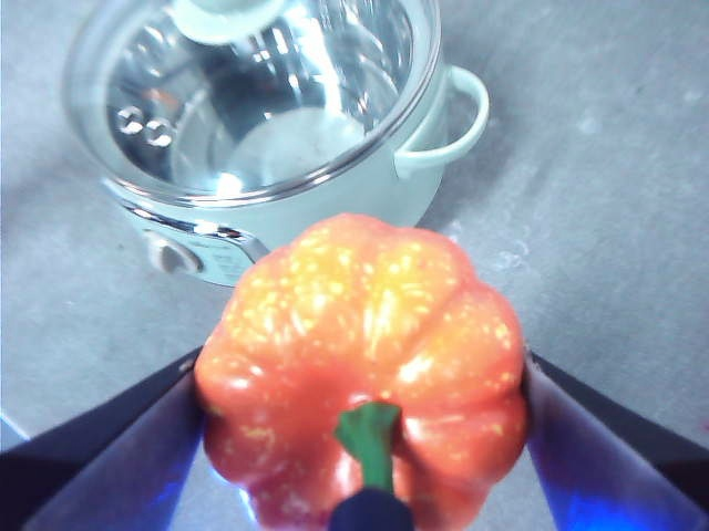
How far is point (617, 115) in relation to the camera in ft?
1.383

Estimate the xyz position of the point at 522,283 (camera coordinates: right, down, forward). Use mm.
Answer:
(117, 15, 369)

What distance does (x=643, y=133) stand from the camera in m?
0.410

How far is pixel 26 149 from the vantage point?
0.499 m

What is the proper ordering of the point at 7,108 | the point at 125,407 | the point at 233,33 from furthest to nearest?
the point at 7,108 > the point at 233,33 > the point at 125,407

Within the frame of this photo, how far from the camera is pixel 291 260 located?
10.5 cm

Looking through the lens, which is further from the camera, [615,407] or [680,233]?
[680,233]

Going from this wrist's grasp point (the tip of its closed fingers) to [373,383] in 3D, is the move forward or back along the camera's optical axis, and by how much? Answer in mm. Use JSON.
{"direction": "back", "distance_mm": 37}

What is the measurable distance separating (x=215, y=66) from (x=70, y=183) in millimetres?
183

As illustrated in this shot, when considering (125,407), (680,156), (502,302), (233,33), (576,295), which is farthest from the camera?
(680,156)

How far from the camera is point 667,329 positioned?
341mm

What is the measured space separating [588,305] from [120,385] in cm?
34.9

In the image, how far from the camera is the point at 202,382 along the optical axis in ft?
0.324

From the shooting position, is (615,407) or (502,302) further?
(502,302)

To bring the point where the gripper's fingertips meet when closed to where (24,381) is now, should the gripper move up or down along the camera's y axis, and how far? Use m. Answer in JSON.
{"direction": "down", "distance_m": 0.066}

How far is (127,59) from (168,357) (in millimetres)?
222

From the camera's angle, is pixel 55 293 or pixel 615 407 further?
pixel 55 293

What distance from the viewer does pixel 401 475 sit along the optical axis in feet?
0.318

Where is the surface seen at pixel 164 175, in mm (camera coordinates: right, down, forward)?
(-139, -62, 350)

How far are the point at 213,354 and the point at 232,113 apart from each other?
14.85 inches

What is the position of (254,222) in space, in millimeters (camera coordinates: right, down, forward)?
(-62, -23, 282)

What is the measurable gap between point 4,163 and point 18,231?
9.2 cm

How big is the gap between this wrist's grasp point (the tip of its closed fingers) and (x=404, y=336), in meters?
0.041

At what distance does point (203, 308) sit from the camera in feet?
1.302

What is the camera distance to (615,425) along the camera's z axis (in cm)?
7.8

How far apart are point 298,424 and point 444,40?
47.7cm

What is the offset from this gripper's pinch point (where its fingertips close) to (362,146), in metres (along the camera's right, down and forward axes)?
(0.000, -0.090, 0.137)
